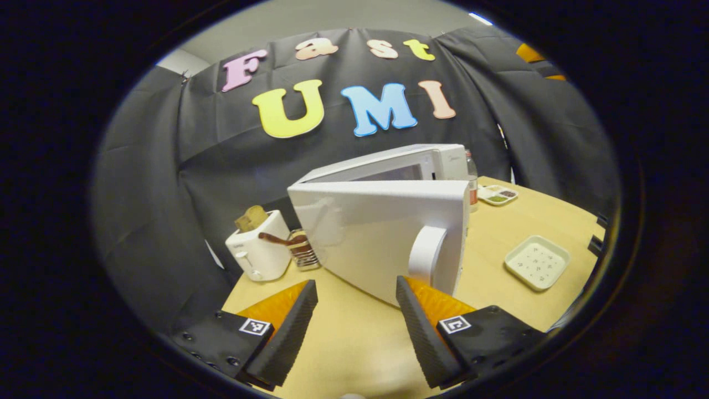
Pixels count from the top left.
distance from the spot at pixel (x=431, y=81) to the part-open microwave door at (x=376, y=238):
44.3 inches
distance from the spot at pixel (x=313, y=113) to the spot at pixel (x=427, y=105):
24.6 inches
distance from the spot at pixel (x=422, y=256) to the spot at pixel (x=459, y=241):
1.4 inches
